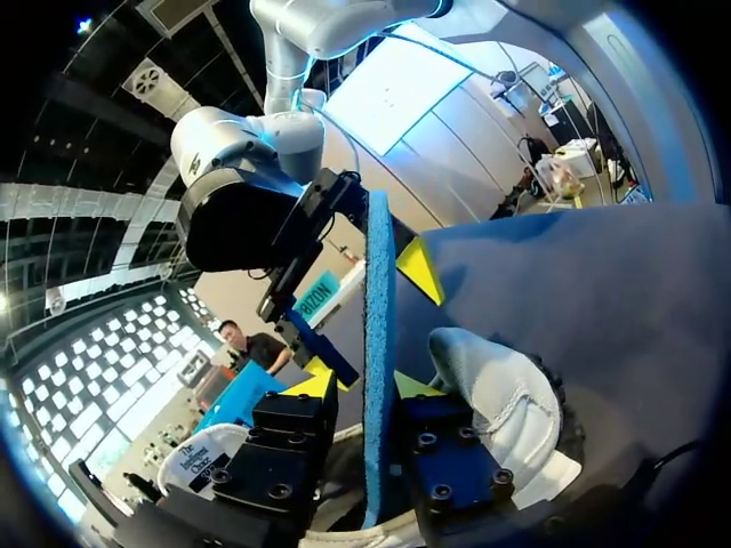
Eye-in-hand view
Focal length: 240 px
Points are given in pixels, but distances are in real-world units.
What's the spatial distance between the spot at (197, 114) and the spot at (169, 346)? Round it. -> 257 in
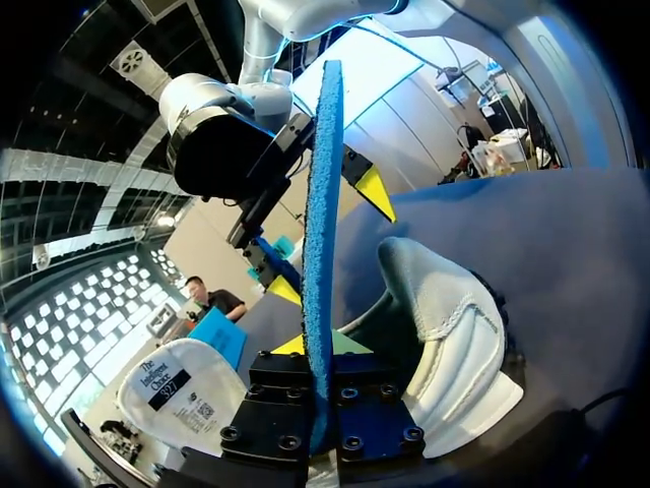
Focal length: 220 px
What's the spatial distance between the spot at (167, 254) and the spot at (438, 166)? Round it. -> 135 in
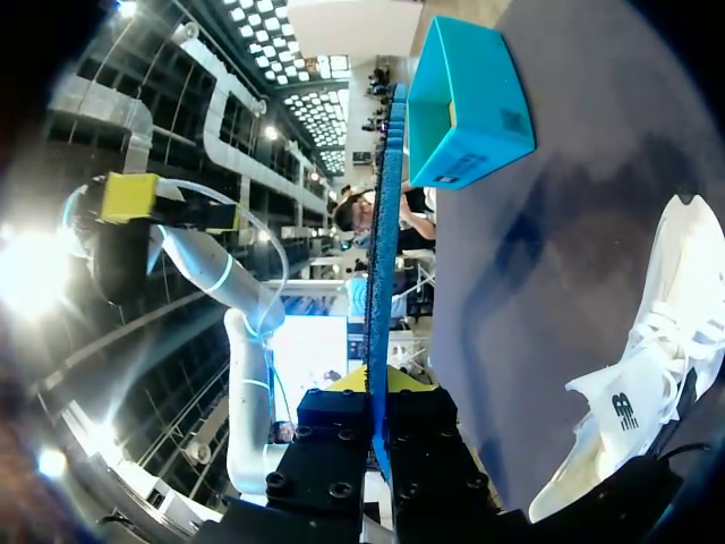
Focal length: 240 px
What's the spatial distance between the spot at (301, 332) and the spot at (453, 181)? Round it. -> 69 in
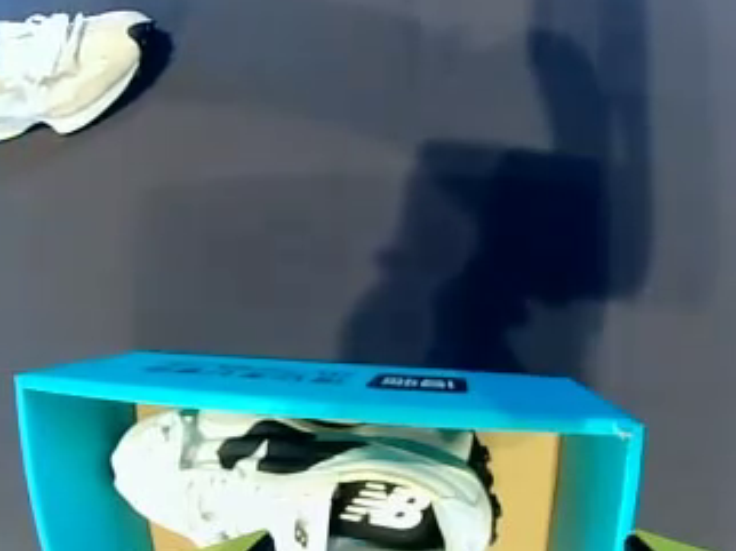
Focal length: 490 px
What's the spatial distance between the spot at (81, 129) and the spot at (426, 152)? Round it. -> 14 in
